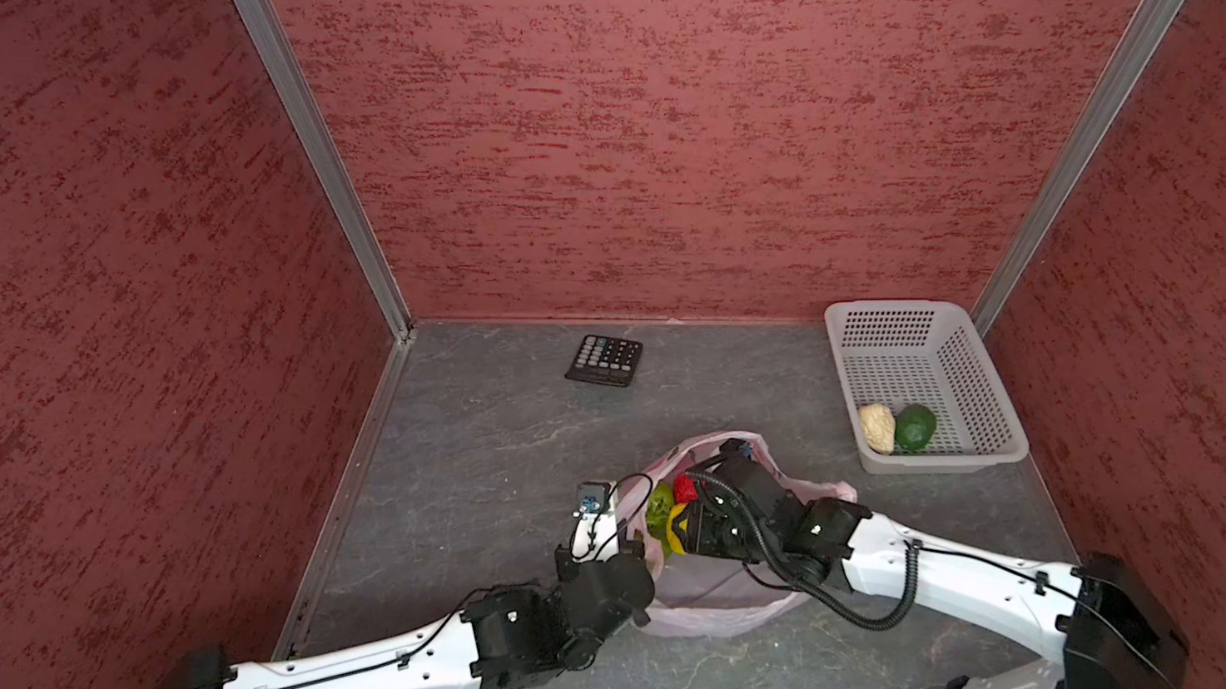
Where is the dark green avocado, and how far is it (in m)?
(915, 426), 1.001 m
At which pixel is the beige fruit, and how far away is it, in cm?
(878, 424), 101.2 cm
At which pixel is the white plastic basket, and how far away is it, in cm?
(930, 354), 118.1 cm
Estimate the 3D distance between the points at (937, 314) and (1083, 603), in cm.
78.8
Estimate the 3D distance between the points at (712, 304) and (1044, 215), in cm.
61.0
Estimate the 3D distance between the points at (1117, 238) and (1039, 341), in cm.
23.1
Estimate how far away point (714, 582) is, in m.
0.897
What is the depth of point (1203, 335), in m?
0.758
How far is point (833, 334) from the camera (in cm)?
109.7
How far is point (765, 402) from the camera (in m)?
1.122
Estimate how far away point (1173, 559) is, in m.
0.797
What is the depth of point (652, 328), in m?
1.242
